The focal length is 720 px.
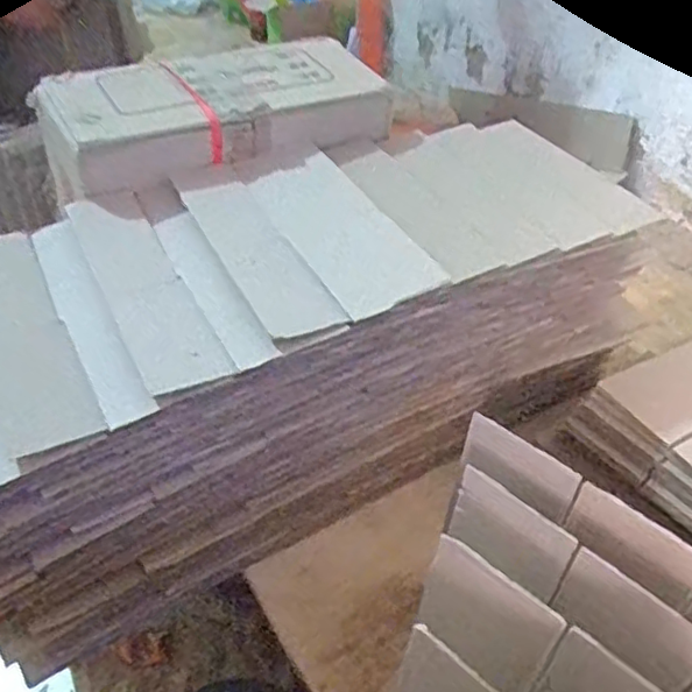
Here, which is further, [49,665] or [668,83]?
[668,83]

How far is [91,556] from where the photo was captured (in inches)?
18.48

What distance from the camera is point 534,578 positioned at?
0.435m

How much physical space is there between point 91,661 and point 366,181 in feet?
1.541

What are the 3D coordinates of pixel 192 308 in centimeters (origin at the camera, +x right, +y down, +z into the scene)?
(-10.2, -2.5, 47.9)

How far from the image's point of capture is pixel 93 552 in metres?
0.469

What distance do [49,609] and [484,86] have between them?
1.079 meters

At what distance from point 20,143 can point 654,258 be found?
0.783 metres

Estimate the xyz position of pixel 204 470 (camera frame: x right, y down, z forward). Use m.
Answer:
(-0.094, 0.082, 0.480)

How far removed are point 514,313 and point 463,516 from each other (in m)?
0.178

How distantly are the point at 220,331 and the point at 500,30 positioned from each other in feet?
2.902

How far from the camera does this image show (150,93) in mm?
577

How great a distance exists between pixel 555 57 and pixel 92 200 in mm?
774

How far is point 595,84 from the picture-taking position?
1003 millimetres

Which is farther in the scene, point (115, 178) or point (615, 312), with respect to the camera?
point (615, 312)

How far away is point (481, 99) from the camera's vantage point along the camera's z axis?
4.096ft

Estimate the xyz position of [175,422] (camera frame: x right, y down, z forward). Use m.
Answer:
(-0.105, 0.047, 0.444)

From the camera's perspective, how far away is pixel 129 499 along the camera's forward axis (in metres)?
0.458

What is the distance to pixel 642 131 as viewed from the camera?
3.175 ft

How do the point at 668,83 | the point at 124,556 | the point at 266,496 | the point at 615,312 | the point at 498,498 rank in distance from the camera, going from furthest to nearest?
1. the point at 668,83
2. the point at 615,312
3. the point at 266,496
4. the point at 124,556
5. the point at 498,498

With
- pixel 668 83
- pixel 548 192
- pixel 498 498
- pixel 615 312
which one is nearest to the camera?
pixel 498 498

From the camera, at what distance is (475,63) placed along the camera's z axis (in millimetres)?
1234

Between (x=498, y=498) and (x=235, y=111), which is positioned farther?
(x=235, y=111)
